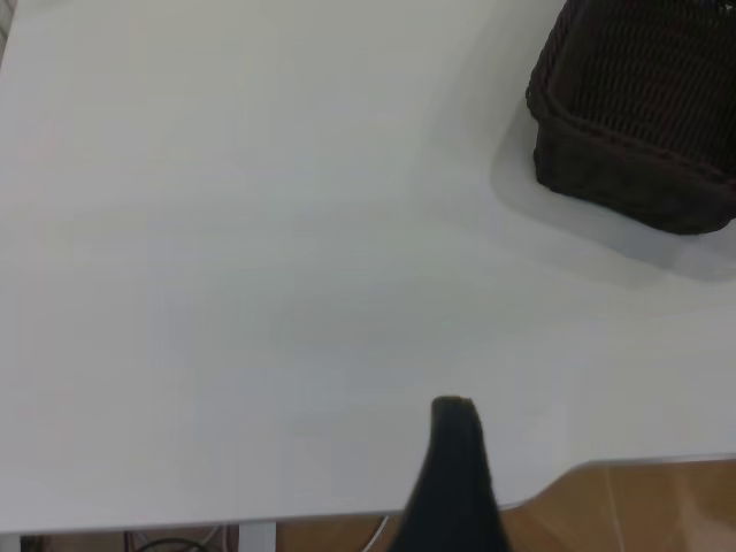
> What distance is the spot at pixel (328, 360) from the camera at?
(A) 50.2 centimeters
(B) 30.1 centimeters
A
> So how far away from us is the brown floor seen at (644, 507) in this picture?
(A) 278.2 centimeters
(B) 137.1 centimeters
B
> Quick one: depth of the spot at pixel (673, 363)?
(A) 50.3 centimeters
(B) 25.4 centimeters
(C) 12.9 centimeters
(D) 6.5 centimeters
A
